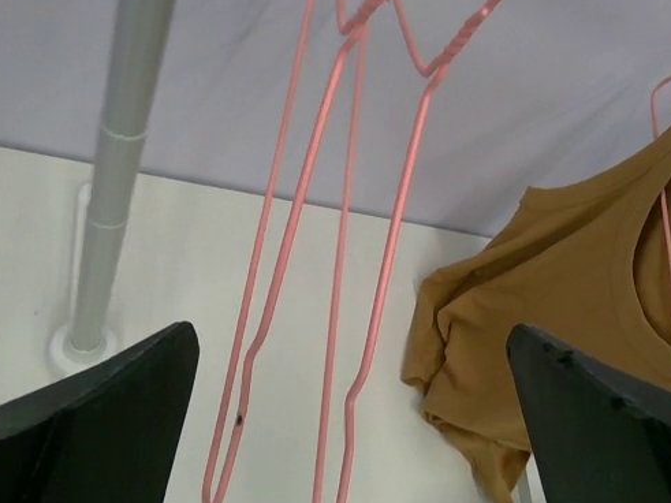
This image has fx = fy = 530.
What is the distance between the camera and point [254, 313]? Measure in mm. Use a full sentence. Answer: Point [254, 313] sits 612 millimeters from the camera.
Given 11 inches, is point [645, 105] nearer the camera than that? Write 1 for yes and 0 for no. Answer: 0
